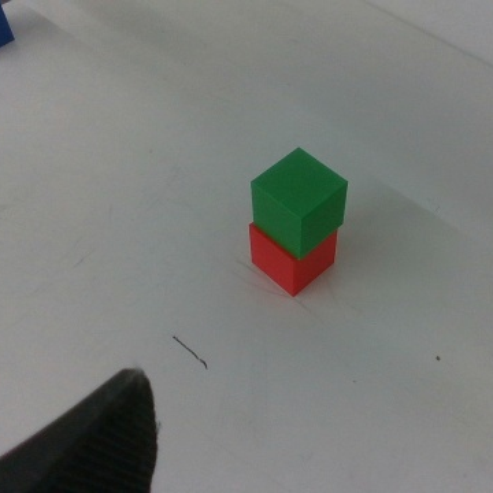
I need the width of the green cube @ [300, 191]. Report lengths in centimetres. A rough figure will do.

7 cm, roughly.

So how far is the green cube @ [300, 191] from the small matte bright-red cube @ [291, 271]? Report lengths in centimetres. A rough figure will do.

Best guess: 8 cm.

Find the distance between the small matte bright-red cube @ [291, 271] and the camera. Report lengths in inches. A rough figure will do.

19 in from the camera.

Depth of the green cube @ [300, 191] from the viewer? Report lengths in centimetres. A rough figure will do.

The green cube @ [300, 191] sits about 44 cm away.

